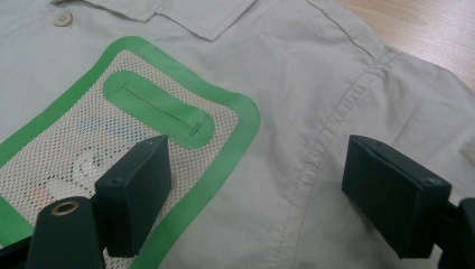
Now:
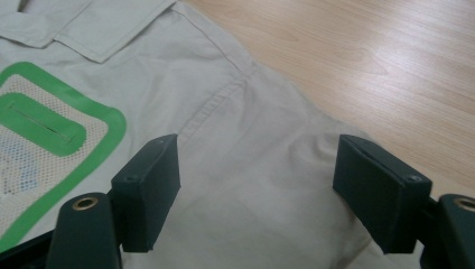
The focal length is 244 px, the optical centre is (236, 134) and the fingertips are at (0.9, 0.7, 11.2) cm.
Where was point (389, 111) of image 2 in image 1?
out of view
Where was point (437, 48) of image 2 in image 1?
out of view
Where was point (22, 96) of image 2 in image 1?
[134, 75]
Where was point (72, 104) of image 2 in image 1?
[189, 87]
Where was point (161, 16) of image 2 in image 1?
out of view
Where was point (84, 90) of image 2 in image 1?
[200, 71]
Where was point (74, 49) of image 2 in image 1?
[181, 24]
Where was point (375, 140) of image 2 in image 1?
out of view
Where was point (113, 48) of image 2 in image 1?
[222, 25]
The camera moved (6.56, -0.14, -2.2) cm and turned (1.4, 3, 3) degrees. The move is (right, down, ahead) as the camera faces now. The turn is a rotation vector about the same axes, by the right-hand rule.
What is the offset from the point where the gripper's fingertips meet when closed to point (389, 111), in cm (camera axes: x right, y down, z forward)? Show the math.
In image 1: out of view, so can't triangulate
Estimated depth ≈ 15.0 cm
Right of the camera = (x - centre x) · depth / focal length = (389 - 236) · 15.0 / 244 = 9.4 cm
Down from the camera = (y - centre y) · depth / focal length = (111 - 134) · 15.0 / 244 = -1.4 cm
From the fingertips = (right, down, depth) - fingertips = (9.4, -1.4, 15.0) - (0.9, 0.7, 11.2) = (8.5, -2.1, 3.8) cm
Between the fingers? no
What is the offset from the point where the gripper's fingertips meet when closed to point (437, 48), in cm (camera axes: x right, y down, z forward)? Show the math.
In image 1: out of view, so can't triangulate
Estimated depth ≈ 18.3 cm
Right of the camera = (x - centre x) · depth / focal length = (437 - 236) · 18.3 / 244 = 15.1 cm
Down from the camera = (y - centre y) · depth / focal length = (48 - 134) · 18.3 / 244 = -6.5 cm
From the fingertips = (right, down, depth) - fingertips = (15.1, -6.5, 18.3) - (0.9, 0.7, 11.2) = (14.2, -7.2, 7.1) cm
Between the fingers? no
